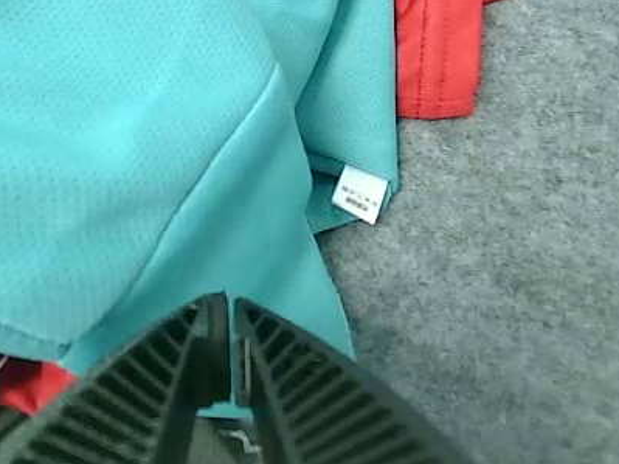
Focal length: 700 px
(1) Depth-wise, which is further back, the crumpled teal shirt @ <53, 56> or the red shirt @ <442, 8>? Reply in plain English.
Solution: Of the crumpled teal shirt @ <53, 56> and the red shirt @ <442, 8>, the one sitting further away is the red shirt.
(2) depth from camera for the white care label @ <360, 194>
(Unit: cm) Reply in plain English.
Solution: The white care label @ <360, 194> is at a depth of 19.4 centimetres.
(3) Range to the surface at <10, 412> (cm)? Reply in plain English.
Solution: The surface at <10, 412> is at a depth of 15.4 centimetres.
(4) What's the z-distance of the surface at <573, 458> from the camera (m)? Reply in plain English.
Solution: The surface at <573, 458> sits 0.190 metres from the camera.
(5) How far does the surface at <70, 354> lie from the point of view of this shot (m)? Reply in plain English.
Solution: Relative to the camera, the surface at <70, 354> sits at a depth of 0.117 metres.
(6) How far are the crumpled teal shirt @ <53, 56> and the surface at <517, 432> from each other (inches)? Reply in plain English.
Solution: The surface at <517, 432> lies at a distance from the crumpled teal shirt @ <53, 56> of about 5.8 inches.
